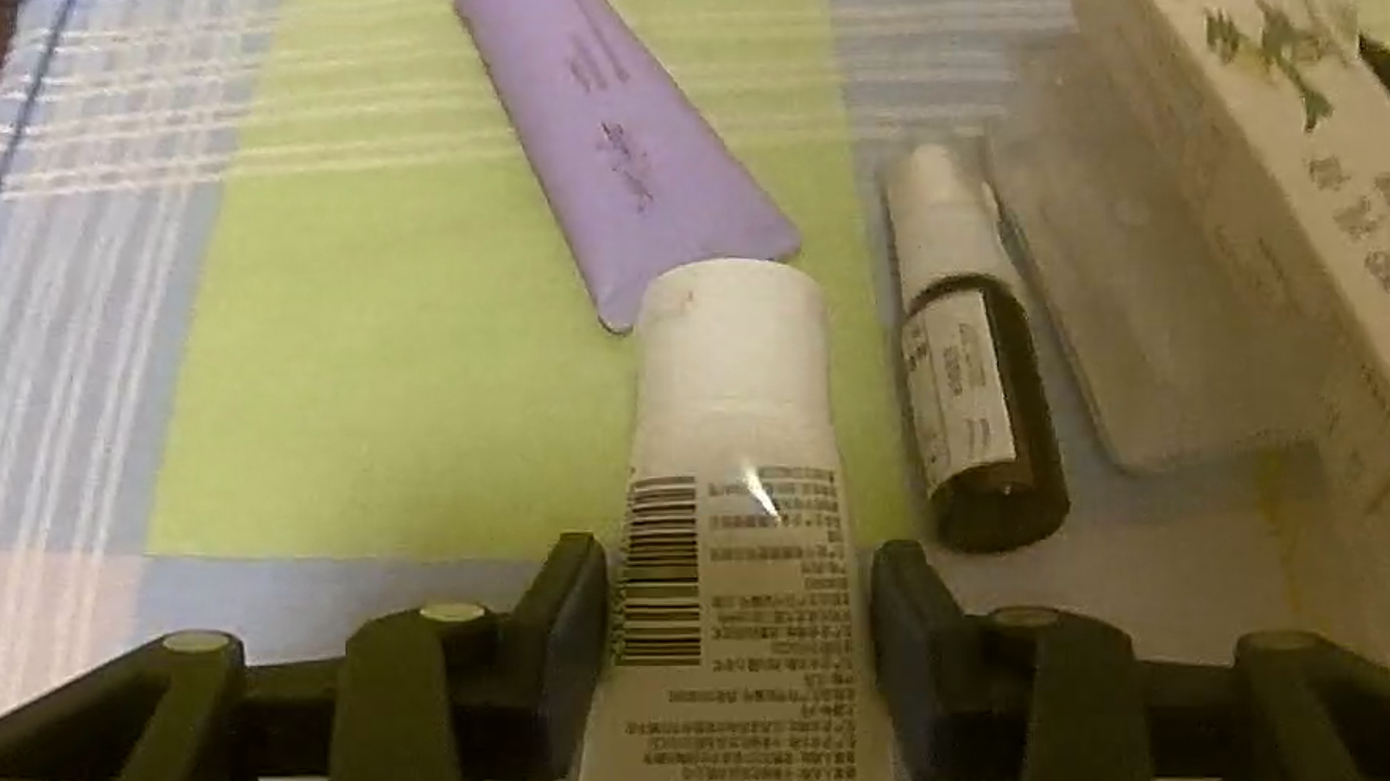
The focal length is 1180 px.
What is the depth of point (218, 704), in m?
0.082
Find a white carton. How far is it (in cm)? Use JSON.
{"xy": [1322, 199], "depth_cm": 18.1}
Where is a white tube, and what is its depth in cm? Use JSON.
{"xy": [736, 748], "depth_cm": 12.7}
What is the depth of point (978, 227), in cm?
23.1
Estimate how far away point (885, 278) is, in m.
0.247
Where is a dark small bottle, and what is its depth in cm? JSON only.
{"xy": [980, 420], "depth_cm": 19.8}
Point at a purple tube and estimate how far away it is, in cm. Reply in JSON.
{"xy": [647, 193], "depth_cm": 24.4}
